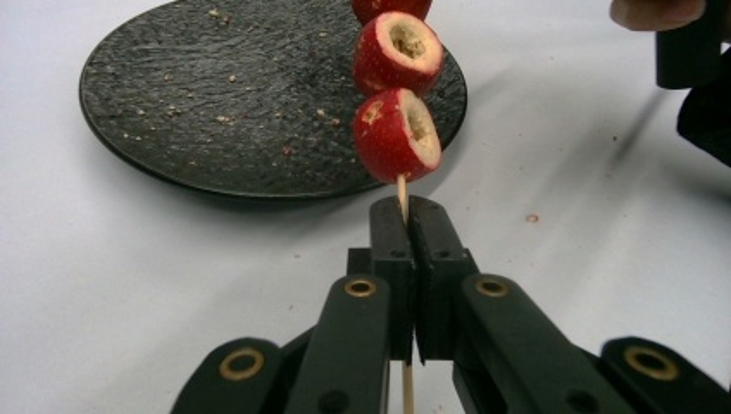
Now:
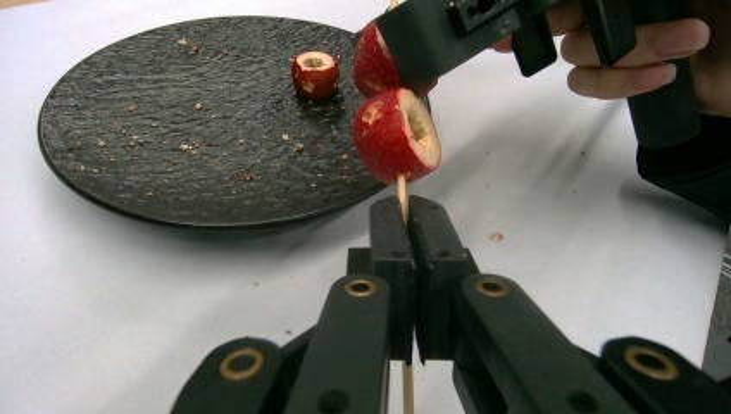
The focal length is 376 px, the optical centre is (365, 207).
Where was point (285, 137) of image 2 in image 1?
[320, 112]
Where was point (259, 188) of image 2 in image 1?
[299, 162]
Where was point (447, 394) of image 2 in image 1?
hidden
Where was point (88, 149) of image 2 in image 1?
[129, 117]
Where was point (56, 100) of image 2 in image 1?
[94, 67]
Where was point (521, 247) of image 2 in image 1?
[556, 229]
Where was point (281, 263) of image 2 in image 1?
[321, 236]
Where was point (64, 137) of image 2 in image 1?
[105, 104]
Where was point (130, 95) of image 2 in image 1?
[164, 65]
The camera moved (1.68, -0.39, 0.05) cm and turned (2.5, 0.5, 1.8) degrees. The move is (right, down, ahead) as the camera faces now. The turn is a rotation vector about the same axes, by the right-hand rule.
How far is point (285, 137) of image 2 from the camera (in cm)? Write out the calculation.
Match in image 1: (320, 112)
Lens distortion: small
With the camera's turn undone = (320, 112) rotated by (-2.5, -0.5, -1.8) degrees = (314, 131)
Shift in x = 314 - 285 = 29 px
Pixels from centre = 314 - 365 = -51 px
Depth = (focal length · move right - pixels from centre · move ahead) / shift = (376 · 1.68 - (-51) · 0.05) / 29 = (631.68 - (-2.55)) / 29 = 634.23 / 29 = 21.9 cm
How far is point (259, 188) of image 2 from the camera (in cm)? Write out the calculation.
Match in image 1: (299, 162)
Lens distortion: small
With the camera's turn undone = (299, 162) rotated by (-2.5, -0.5, -1.8) degrees = (295, 181)
Shift in x = 295 - 259 = 36 px
Pixels from centre = 295 - 365 = -70 px
Depth = (focal length · move right - pixels from centre · move ahead) / shift = (376 · 1.68 - (-70) · 0.05) / 36 = (631.68 - (-3.5)) / 36 = 635.18 / 36 = 17.6 cm
